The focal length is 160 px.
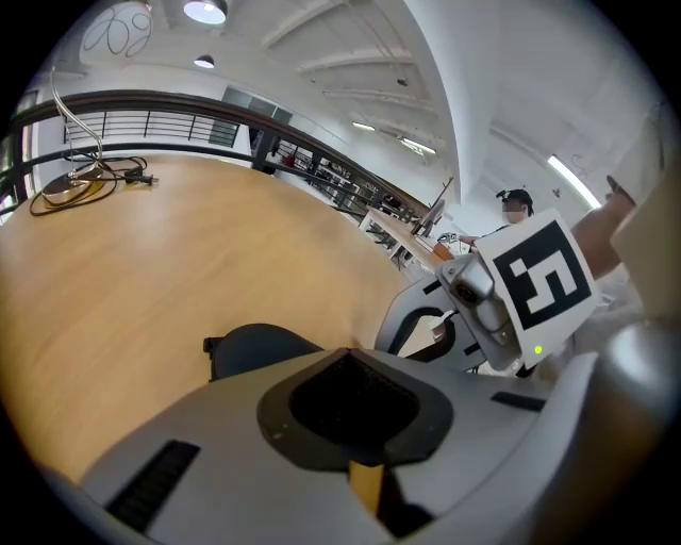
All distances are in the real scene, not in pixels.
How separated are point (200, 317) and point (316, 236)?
0.286 metres

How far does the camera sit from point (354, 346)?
19.6cm

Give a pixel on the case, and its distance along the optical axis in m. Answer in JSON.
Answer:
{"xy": [255, 347], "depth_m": 0.110}

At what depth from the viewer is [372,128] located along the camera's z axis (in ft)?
14.466

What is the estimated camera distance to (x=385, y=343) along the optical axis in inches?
5.65

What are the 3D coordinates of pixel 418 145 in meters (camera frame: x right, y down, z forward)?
(2.327, -3.852, 3.859)

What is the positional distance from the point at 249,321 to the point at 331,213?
0.502 meters

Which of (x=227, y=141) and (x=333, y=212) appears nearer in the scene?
(x=333, y=212)

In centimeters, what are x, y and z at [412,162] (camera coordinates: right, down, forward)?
(236.5, -369.5, 454.6)

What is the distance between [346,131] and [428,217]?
5.688m

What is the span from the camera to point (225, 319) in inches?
5.40

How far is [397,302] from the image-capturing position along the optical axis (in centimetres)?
14.7

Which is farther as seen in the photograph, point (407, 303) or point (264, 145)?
point (264, 145)

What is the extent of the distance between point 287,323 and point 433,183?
6.019 metres

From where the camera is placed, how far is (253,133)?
3574 mm

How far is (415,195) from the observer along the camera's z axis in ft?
16.399

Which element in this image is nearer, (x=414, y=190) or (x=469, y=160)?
(x=469, y=160)

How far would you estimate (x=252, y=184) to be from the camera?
1.390 feet
